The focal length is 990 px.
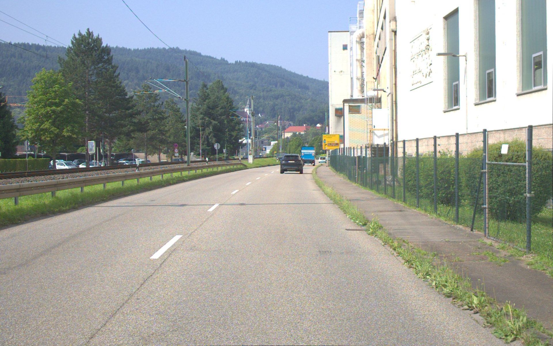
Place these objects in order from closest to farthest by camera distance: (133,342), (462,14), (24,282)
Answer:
(133,342) → (24,282) → (462,14)

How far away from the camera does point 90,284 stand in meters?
11.6

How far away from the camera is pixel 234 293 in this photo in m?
11.0

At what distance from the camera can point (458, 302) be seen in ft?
35.0

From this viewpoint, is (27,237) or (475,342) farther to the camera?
(27,237)

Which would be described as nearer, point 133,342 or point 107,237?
point 133,342

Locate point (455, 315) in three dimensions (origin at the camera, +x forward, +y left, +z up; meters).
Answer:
(9.77, -1.79, -1.44)

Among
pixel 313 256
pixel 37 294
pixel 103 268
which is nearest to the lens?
pixel 37 294

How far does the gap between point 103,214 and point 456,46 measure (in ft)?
71.5

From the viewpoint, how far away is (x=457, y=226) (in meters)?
19.6

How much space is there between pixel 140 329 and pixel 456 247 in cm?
796

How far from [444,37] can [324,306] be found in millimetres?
34468

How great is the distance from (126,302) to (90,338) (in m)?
1.95

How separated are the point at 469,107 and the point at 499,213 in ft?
63.2

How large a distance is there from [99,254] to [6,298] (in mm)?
4558

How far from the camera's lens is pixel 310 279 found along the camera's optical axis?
12.4 m

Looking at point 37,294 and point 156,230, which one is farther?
point 156,230

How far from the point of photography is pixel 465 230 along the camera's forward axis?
61.6 feet

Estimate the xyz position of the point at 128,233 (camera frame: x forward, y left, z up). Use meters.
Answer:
(18.70, 2.78, -1.20)

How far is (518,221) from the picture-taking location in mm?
19689

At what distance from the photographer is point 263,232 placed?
1931cm

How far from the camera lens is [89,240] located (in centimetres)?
1719

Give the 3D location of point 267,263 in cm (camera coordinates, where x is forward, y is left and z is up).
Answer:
(1407, 11, -133)
